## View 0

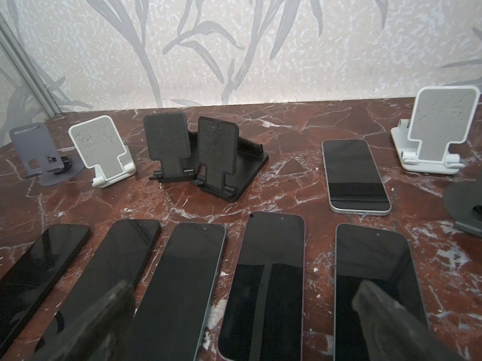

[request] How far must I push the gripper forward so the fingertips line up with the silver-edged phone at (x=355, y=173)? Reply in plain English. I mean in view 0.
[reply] 8.7 in in the pointing direction.
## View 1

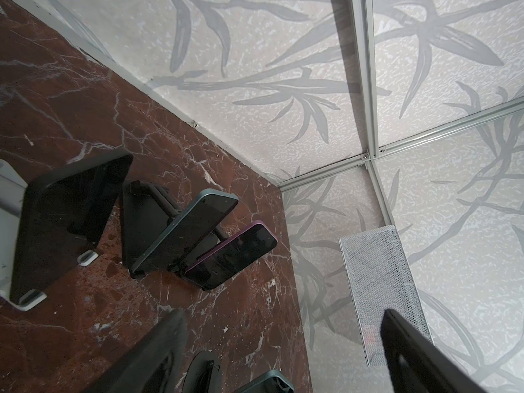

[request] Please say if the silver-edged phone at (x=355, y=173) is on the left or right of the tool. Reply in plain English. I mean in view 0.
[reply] For the silver-edged phone at (x=355, y=173), it's right.
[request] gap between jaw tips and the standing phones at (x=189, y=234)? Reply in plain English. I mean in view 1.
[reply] It's 9.2 in.
